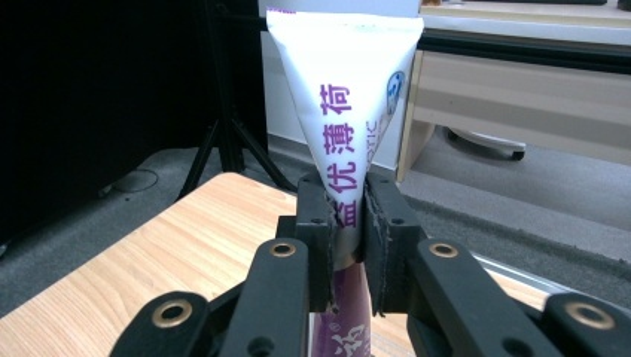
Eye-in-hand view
From where this photo was taken, how far away is the point at (337, 121)?
a. 0.03 meters
b. 0.09 meters
c. 0.05 meters
d. 0.02 meters
b
Tell me the depth offset from the white tube located at (346, 95) to the point at (113, 97).
a. 0.79 meters
b. 1.16 meters
b
Who's farther from the camera here, the point at (164, 255) or the point at (381, 164)?
a. the point at (381, 164)
b. the point at (164, 255)
a
Guess how far the point at (90, 128) is from the lens.
a. 0.72 meters
b. 1.22 meters
b
Compared with the point at (347, 51), is the point at (70, 265) farther from the camera?
a. No
b. Yes
b
